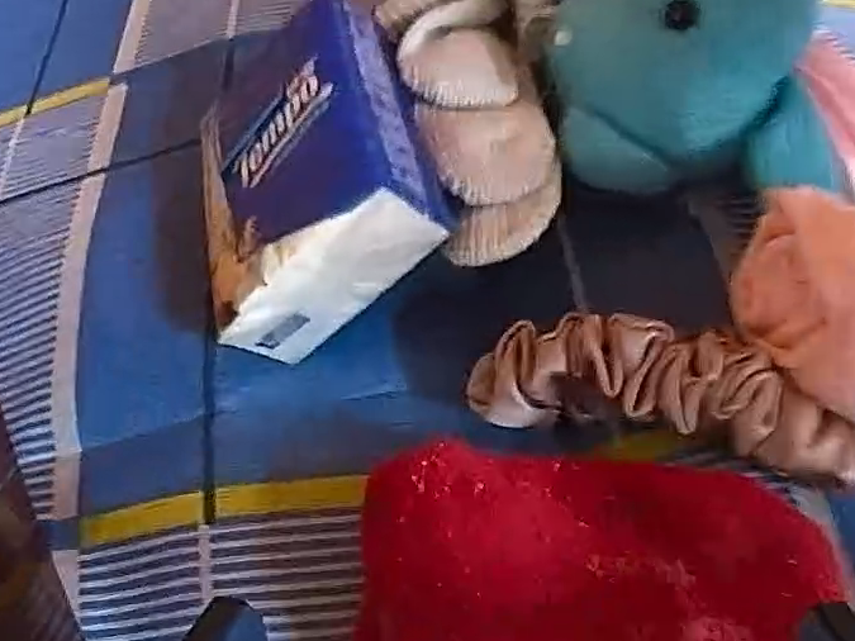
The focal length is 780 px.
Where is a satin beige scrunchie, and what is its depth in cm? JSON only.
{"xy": [660, 383], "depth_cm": 13.9}
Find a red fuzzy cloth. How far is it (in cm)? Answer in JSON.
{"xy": [584, 604], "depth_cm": 12.3}
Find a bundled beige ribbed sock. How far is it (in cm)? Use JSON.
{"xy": [481, 104], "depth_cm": 16.7}
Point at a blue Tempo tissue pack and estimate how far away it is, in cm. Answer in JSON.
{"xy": [317, 169], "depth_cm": 14.1}
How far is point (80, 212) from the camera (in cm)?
19.3
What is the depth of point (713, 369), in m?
0.138
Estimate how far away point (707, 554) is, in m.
0.130
